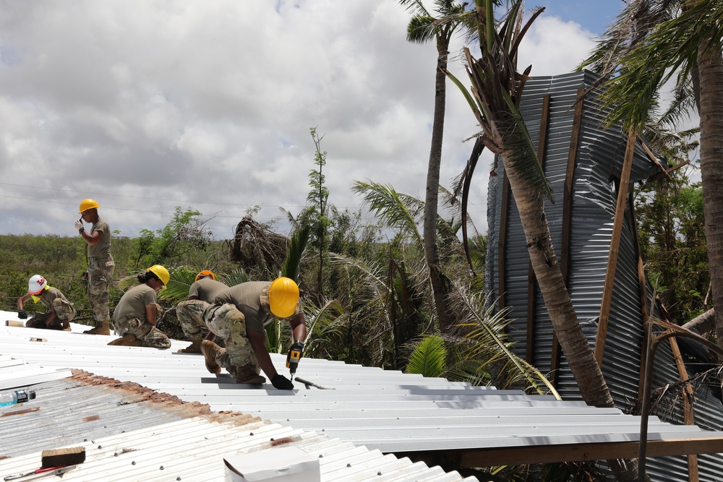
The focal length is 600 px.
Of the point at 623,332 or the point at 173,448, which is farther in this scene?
the point at 623,332

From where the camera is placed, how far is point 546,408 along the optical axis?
19.2 ft

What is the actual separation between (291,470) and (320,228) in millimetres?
13614

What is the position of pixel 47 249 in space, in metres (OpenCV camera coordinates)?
(-28.02, 0.77, 53.12)

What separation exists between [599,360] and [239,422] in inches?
254

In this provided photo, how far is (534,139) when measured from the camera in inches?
389

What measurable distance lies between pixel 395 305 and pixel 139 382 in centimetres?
775

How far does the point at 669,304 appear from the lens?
18.3 metres

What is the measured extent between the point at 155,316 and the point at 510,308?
18.2ft

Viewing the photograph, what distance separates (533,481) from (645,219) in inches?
612

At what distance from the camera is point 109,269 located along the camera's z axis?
9836 millimetres

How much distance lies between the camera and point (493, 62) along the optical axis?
6816 millimetres

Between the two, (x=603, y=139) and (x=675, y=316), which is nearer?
(x=603, y=139)

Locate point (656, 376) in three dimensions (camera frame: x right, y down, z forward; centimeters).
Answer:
(450, 208, 909)

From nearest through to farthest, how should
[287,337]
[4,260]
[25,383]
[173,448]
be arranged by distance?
[173,448], [25,383], [287,337], [4,260]

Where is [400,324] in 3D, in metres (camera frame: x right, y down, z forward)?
(0.84, 1.78, 12.77)

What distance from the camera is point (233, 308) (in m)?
5.44

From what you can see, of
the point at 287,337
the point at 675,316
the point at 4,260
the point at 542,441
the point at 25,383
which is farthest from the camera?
the point at 4,260

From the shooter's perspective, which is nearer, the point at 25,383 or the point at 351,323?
the point at 25,383

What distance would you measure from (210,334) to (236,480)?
17.3 feet

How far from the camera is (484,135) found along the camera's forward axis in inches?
287

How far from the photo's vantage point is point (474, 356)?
936cm

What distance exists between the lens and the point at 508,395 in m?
6.56
